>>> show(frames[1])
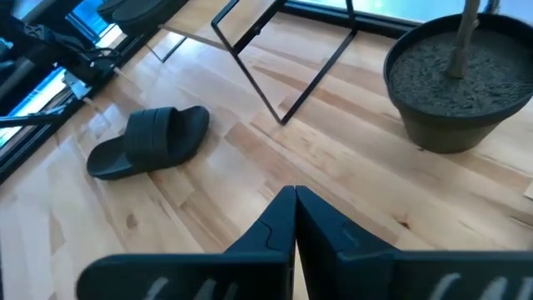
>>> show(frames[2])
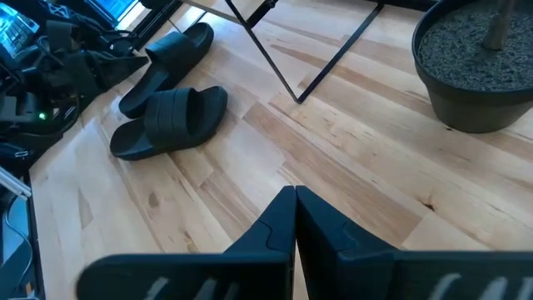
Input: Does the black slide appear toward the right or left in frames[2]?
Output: Left
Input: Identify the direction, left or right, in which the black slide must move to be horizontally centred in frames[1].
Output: Right
